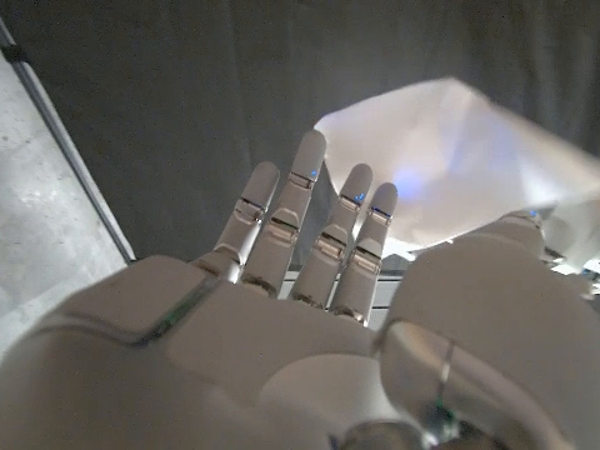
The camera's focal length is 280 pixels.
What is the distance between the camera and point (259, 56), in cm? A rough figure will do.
Approximately 55 centimeters.

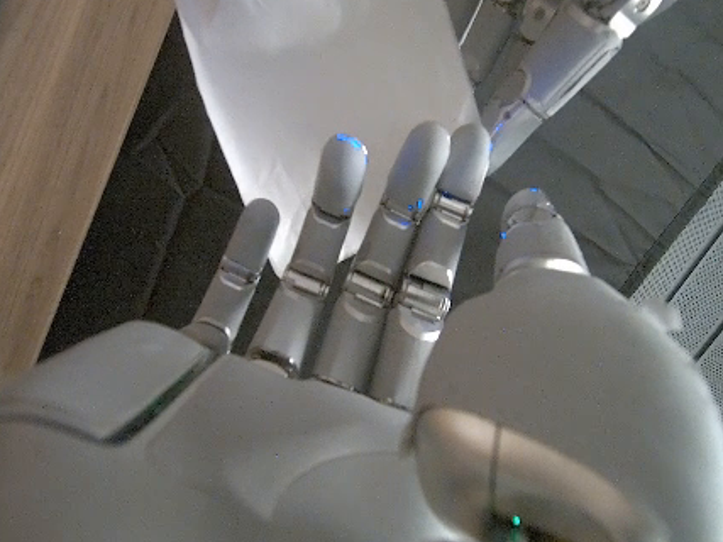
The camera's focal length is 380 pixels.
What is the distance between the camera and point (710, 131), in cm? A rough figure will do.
Approximately 63 centimeters.

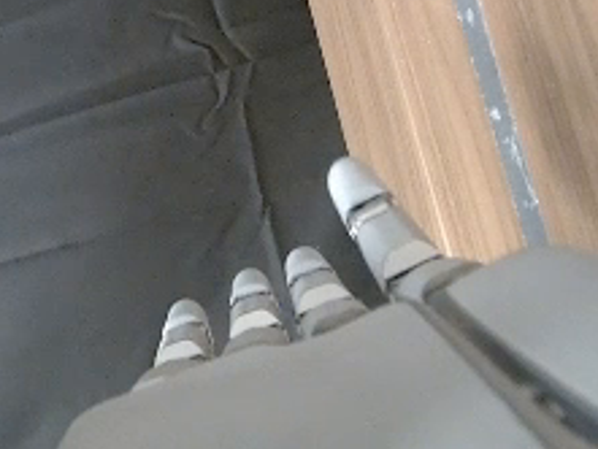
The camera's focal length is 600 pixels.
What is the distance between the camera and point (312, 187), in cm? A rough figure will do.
Approximately 54 centimeters.

